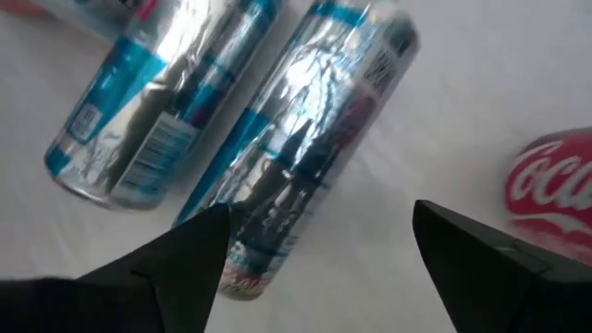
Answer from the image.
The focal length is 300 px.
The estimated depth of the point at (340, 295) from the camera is 0.164 m.
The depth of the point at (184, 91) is 0.123 m.
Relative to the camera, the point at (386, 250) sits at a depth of 0.163 m.
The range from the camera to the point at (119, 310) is 0.045 m.
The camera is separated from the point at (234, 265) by 0.118 m.
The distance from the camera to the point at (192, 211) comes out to 0.123 m.
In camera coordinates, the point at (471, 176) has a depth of 0.161 m.
